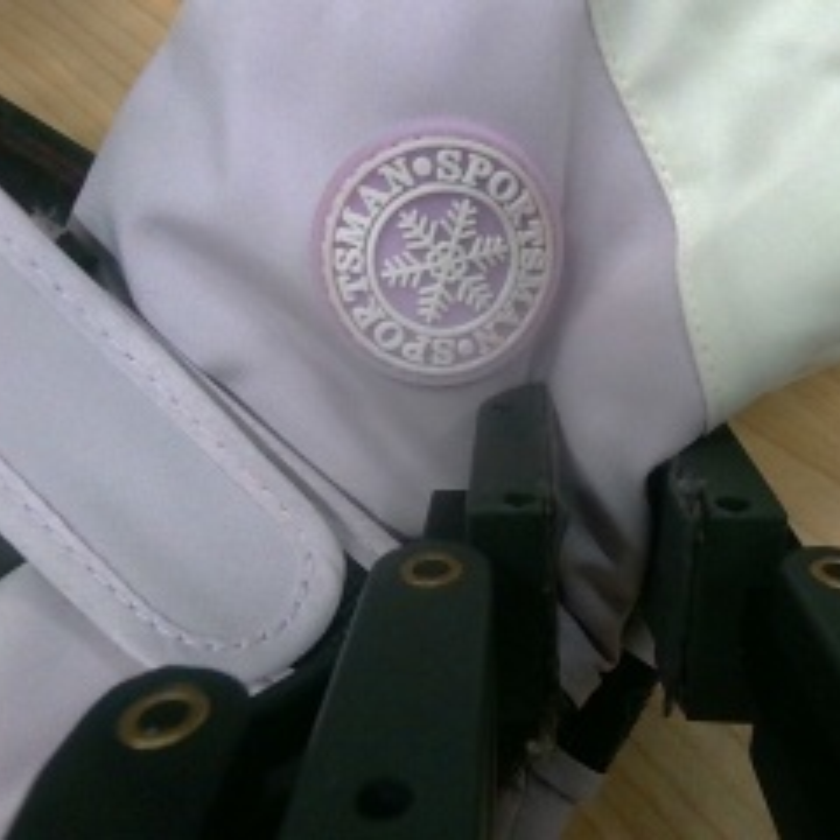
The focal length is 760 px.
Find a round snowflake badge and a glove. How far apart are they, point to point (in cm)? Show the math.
Round snowflake badge: at (439, 253), depth ≈ 7.9 cm
Glove: at (432, 204), depth ≈ 7.8 cm
Offset across the image ≈ 0.5 cm
Depth offset = 7.9 − 7.8 = 0.1 cm
Total distance = √(offset across the image² + depth offset²) = √(0.5² + 0.1²) = 0.5 cm
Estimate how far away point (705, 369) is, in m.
0.081
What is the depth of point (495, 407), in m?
0.084
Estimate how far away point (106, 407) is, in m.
0.075
